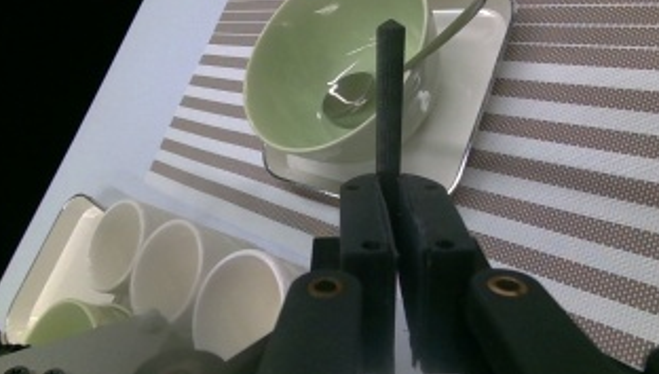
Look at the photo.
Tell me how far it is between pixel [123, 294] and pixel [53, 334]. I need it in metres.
0.052 m
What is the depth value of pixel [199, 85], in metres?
0.433 m
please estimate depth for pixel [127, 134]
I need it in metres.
0.479 m
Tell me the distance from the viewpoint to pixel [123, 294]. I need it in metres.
0.299 m
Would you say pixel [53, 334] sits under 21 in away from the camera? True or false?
true
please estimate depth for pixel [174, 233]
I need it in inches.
11.0 in
